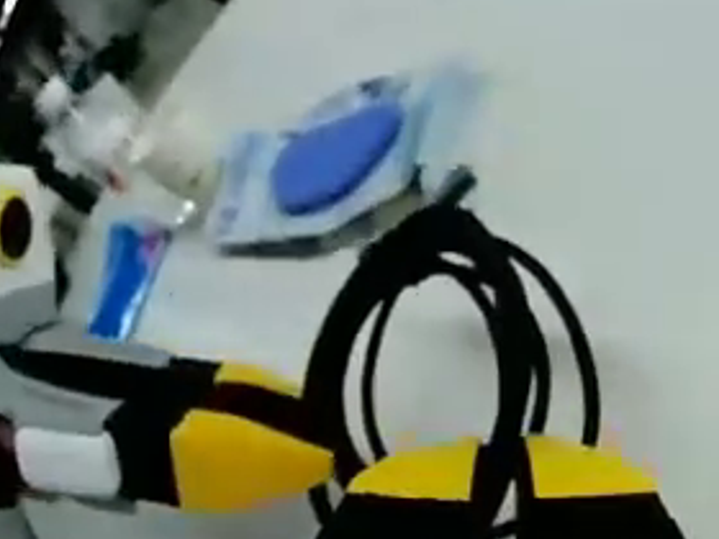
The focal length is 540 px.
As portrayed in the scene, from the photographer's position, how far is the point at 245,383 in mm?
201

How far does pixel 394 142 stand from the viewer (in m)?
0.309

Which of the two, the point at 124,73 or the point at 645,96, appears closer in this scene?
the point at 645,96

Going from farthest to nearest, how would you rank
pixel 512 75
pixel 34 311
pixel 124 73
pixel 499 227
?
pixel 124 73 → pixel 512 75 → pixel 499 227 → pixel 34 311

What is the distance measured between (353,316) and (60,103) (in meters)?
0.369

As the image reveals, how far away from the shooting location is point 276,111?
1.556 feet

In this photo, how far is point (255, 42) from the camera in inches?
25.78

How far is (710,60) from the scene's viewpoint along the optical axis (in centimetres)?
19.1

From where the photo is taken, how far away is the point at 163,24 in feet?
14.778

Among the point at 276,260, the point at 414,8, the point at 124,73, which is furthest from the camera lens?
the point at 124,73

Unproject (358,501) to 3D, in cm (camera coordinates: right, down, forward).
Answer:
(-0.2, 3.8, 8.5)

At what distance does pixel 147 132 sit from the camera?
17.07 inches

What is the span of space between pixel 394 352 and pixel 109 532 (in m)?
0.284

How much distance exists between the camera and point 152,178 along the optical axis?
1.332 ft

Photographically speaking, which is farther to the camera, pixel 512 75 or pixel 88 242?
pixel 88 242

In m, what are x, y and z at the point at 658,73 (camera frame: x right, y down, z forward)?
(0.135, -0.089, 0.209)

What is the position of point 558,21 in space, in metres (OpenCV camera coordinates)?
(0.111, -0.143, 0.274)

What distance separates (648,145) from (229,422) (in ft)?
0.619

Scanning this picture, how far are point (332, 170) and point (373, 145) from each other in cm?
3.2

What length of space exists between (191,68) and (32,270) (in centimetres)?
74.4

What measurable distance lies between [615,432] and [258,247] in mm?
268

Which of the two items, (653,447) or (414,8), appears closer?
(653,447)

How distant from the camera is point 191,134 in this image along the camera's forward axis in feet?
1.318
